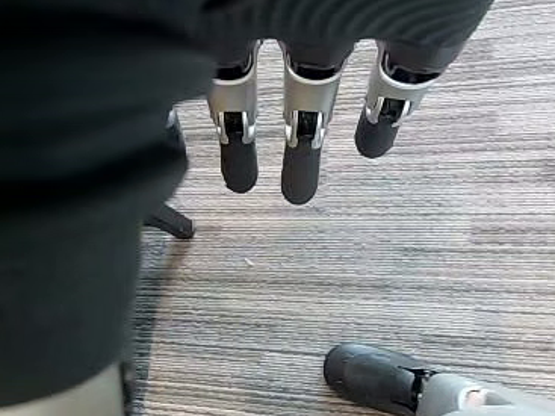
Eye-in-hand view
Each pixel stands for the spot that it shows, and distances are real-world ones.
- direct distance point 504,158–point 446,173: 0.066 m
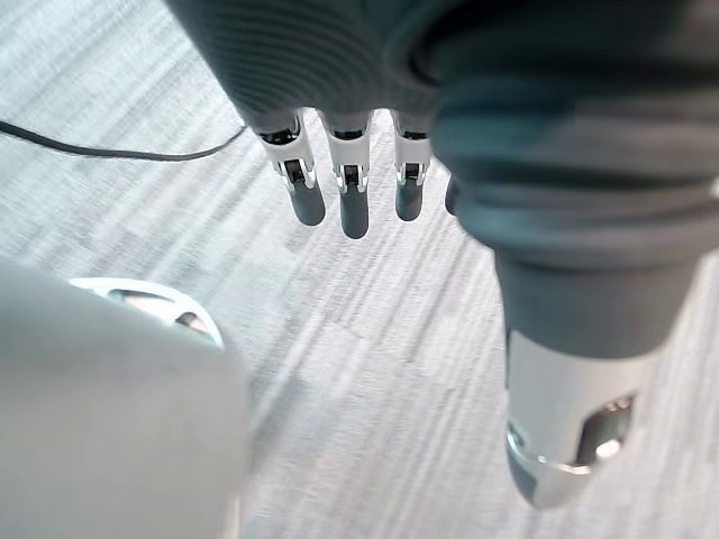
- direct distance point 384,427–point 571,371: 0.543 m
